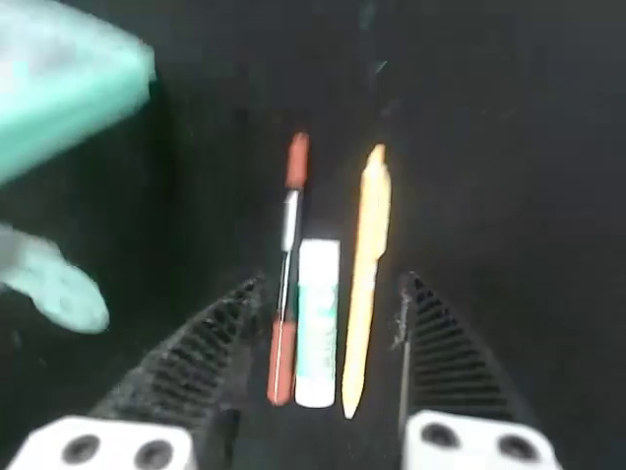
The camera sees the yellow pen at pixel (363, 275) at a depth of 0.233 m.
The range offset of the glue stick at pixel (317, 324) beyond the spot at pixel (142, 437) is 0.148 m.
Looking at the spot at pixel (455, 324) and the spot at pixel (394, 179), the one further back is the spot at pixel (394, 179).
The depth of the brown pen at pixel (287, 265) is 0.230 m.
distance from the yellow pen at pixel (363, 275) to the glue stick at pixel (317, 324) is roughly 0.036 m
